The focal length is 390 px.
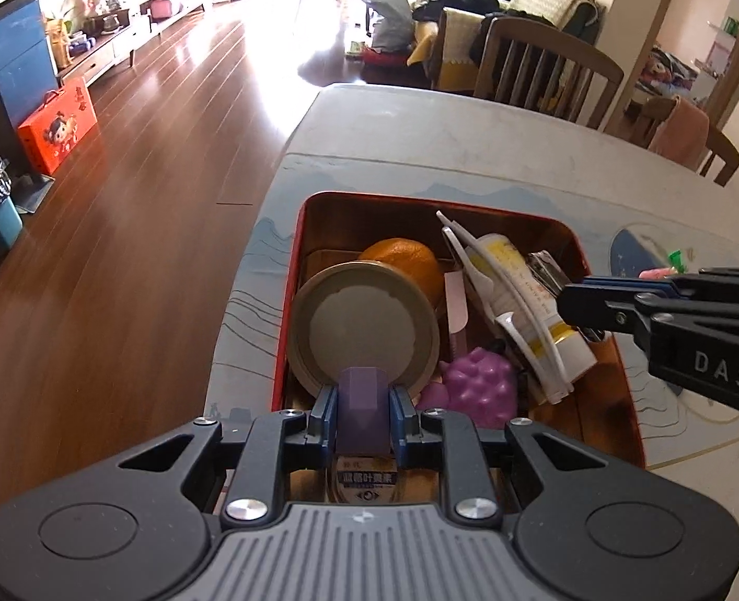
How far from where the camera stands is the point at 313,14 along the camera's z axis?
2.62 meters

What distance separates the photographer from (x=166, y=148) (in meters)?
1.51

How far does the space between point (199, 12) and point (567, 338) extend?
4.37 m

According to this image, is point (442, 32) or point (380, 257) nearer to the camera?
point (380, 257)

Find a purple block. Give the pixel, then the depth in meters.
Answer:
(360, 412), 0.145 meters

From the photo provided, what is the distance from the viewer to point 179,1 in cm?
234.7

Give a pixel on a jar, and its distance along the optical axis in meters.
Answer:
[363, 326], 0.187 meters

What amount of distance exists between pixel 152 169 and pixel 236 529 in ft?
5.72

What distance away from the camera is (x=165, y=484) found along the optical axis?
0.06 m

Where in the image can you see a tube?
(529, 292)

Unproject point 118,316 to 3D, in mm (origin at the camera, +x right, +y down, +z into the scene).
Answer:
(-768, 50, 1026)

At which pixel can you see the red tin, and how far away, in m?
(622, 397), 0.175 m

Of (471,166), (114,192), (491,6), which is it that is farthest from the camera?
(491,6)

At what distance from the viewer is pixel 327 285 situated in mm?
185

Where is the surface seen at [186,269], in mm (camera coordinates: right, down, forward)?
(-587, -99, 1159)

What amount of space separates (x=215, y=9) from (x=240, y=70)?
1.97m

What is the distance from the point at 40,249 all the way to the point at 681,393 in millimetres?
1784

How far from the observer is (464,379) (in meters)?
0.18

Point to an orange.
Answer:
(403, 261)

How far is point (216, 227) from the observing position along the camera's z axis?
1277 millimetres

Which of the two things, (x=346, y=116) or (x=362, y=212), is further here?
(x=346, y=116)

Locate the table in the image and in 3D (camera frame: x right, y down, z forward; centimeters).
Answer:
(471,150), at (10.9, -15.9, 38.7)

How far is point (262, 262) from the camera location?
10.63 inches
